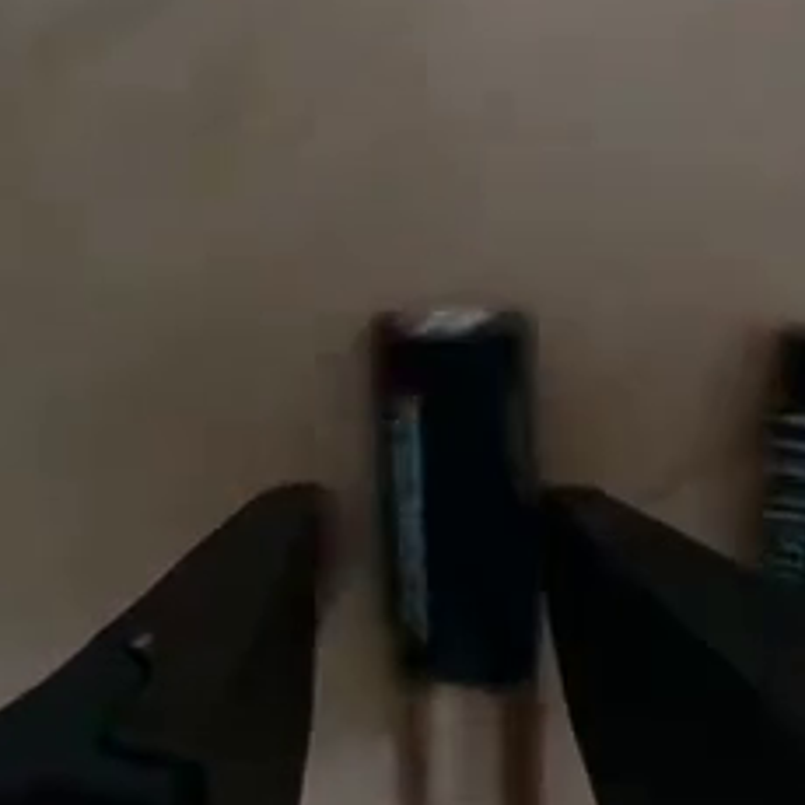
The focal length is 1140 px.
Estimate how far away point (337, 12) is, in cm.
10.0
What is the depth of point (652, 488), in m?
0.11
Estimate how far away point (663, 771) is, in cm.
7.9
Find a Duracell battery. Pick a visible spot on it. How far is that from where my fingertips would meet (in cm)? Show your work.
Where the fingertips would meet: at (427, 534), depth ≈ 11.0 cm
Duracell battery: at (460, 481), depth ≈ 10.2 cm
Ahead = object depth - fingertip depth = 10.2 - 11.0 = -0.8 cm
Right of the fingertips ≈ 0.2 cm
Down from the fingertips ≈ -0.6 cm
Total distance = √(ahead² + right² + down²) = √((-0.8)² + 0.2² + (-0.6)²) = 1.0 cm
